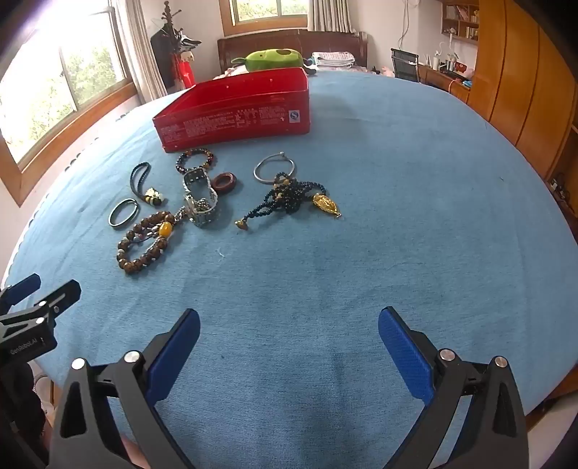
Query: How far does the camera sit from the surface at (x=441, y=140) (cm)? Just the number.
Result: 29.0
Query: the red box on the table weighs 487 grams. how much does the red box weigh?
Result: 487 grams
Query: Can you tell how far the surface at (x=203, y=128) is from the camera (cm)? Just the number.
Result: 28.1
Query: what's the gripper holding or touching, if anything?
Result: it doesn't seem to be holding anything, there's just empty cloth between its jaws.
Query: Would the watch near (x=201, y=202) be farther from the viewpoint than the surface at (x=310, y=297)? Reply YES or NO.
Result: YES.
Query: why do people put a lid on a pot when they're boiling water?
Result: it traps the heat so the water boils faster.
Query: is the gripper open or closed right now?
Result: it's open, with its jaws spread wide apart.
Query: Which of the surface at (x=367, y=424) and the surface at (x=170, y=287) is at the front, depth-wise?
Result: surface at (x=367, y=424)
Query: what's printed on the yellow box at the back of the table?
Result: the box at the back of the table is actually red, not yellow.
